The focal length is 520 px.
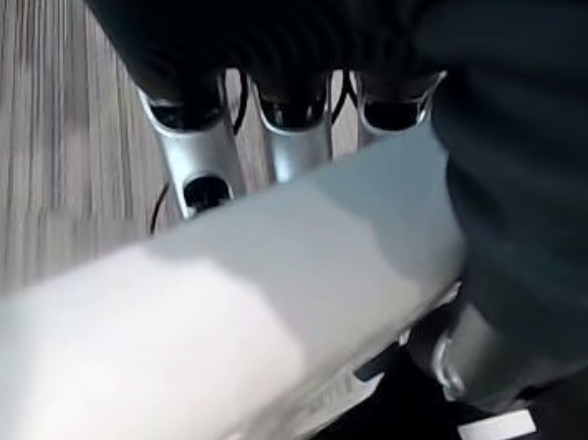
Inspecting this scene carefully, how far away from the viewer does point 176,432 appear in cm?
7.0

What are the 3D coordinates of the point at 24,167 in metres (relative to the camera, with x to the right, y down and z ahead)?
(-0.293, -0.053, 0.622)

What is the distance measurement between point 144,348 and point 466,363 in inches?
2.68

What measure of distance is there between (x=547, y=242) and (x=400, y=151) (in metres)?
0.033

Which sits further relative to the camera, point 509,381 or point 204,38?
point 509,381

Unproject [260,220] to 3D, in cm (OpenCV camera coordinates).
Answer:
(-0.5, 0.0, 8.1)

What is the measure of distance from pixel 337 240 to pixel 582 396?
12.0 cm

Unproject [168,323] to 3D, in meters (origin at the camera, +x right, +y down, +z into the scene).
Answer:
(-0.017, 0.014, 0.073)

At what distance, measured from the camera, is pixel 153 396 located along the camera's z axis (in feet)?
0.228

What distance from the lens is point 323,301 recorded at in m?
0.080

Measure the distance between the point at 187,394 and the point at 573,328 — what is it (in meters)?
0.058

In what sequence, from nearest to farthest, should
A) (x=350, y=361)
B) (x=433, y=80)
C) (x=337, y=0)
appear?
(x=337, y=0) < (x=350, y=361) < (x=433, y=80)

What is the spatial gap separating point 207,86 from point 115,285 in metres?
0.043

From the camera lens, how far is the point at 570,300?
0.221 ft

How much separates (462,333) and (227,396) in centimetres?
4.9

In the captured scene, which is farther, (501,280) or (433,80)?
(433,80)

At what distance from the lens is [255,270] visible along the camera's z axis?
0.257 feet

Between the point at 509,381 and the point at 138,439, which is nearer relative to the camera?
the point at 138,439

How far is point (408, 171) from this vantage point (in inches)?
3.48

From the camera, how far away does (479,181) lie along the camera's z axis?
66 mm

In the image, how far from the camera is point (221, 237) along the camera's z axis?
0.079m

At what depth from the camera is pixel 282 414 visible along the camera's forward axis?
0.084 metres

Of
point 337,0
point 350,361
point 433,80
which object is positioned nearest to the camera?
point 337,0
